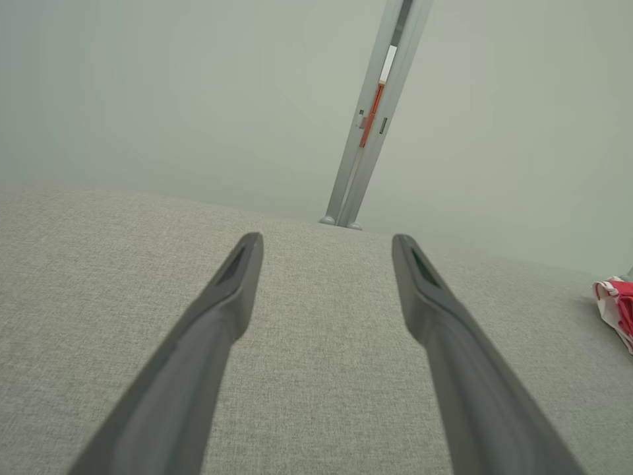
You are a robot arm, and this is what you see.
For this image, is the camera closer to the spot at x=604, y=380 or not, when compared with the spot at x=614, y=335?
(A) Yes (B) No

A

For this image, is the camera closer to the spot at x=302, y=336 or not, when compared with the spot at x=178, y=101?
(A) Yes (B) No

A

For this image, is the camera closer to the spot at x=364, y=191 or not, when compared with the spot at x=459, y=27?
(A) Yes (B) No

B

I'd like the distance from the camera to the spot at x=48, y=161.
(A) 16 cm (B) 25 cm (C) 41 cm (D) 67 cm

D

